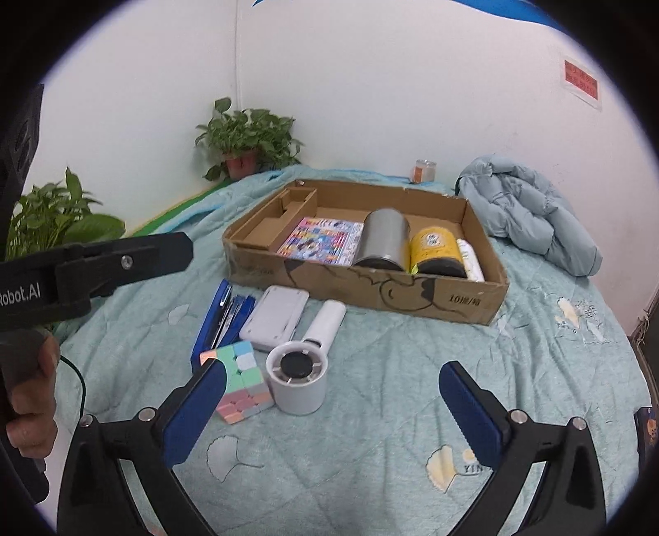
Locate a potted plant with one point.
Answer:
[247,139]

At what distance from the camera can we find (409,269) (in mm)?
339

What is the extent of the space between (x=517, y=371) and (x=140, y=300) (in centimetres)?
62.2

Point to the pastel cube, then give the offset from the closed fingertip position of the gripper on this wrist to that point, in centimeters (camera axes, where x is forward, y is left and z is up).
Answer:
(246, 377), offset (9.0, 8.0, -4.9)

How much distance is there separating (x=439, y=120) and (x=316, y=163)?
605 mm

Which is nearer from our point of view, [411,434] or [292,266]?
[411,434]

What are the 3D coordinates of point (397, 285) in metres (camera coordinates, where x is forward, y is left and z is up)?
(0.329, -0.090, 0.000)

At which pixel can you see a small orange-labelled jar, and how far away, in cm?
[424,170], 90.4 cm

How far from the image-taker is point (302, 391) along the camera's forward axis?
0.707 ft

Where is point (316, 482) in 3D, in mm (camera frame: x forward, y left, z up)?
(181, 12, -180)

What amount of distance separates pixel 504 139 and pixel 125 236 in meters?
1.568

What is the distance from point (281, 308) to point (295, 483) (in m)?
0.224

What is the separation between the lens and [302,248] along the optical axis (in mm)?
431

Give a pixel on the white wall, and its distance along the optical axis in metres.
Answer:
(370, 82), 0.813 metres

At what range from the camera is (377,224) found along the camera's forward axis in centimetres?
39.8

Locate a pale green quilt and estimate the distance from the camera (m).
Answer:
[370, 432], 0.222 m

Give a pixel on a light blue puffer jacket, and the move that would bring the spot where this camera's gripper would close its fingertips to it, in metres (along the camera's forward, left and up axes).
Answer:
(531, 215), offset (0.351, -0.516, 0.218)

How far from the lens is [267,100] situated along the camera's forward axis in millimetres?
946

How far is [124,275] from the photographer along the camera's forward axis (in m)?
0.083

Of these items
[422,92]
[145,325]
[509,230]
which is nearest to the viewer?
[145,325]

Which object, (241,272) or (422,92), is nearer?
(241,272)

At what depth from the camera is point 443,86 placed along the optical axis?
29.00 inches

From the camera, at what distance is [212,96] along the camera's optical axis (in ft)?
2.681
